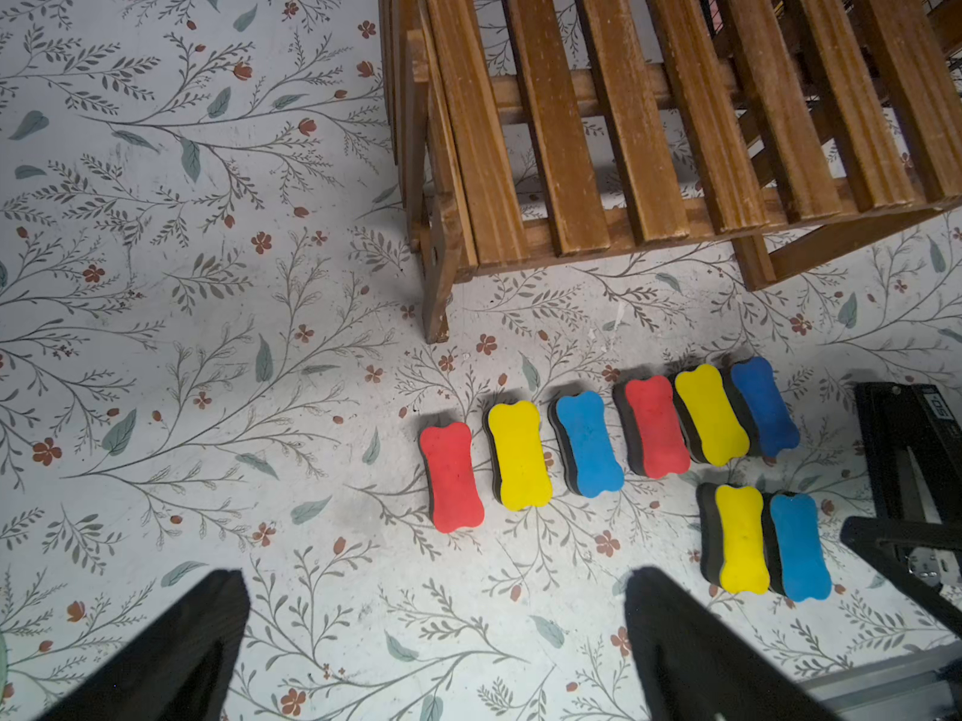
gap fingertips the yellow eraser at (511,422) ... 210 mm
gripper advance to level with the red eraser at (456,504) ... 147 mm
range to the blue eraser at (752,374) from gripper tips ... 336 mm
